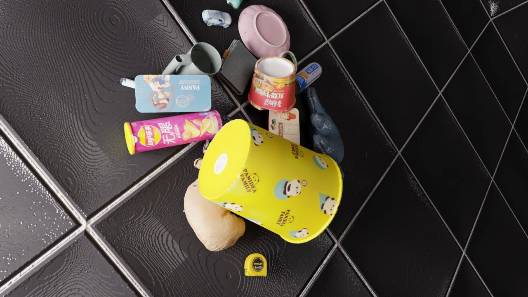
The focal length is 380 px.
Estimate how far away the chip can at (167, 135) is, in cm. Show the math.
Edge pixels: (125, 139), (222, 125)
True size parallel to the image plane ≈ 22.5 cm
Size in the image = √((222 − 125)² + (139 − 125)²) = 98 px
Distance from the camera = focal length × true size / size in the image = 380 × 22.5 / 98 = 87.2 cm
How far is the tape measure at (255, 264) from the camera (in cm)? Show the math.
Edge pixels: (244, 265), (267, 265)
True size parallel to the image plane ≈ 5.8 cm
Size in the image = 267 − 244 = 23 px
Distance from the camera = focal length × true size / size in the image = 380 × 5.8 / 23 = 95.8 cm
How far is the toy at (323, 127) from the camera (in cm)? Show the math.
Edge pixels: (309, 87), (343, 178)
True size parallel to the image plane ≈ 28.9 cm
Size in the image = √((343 − 309)² + (178 − 87)²) = 97 px
Distance from the camera = focal length × true size / size in the image = 380 × 28.9 / 97 = 113.2 cm
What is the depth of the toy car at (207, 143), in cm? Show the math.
Edge pixels: (229, 116), (202, 150)
True size parallel to the image plane ≈ 11.0 cm
Size in the image = √((229 − 202)² + (150 − 116)²) = 43 px
Distance from the camera = focal length × true size / size in the image = 380 × 11.0 / 43 = 97.2 cm
